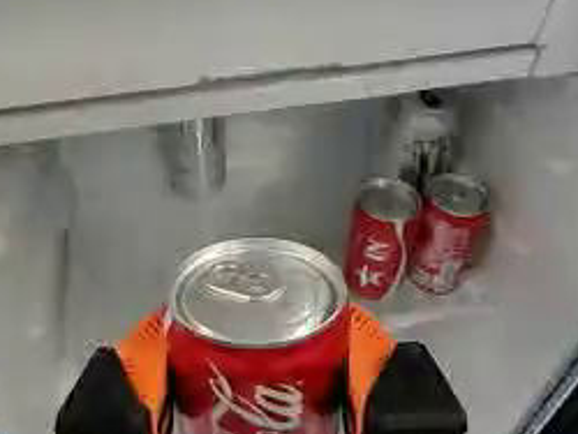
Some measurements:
Q1. With the gripper camera fixed, should the red drink can @ (454, 211) be shifted right or left to centre it horizontally?
A1. Left

Q2. Would a finger opening of 9 centimetres be wide enough for the red drink can @ (454, 211)? Answer yes or no.
A2. Yes

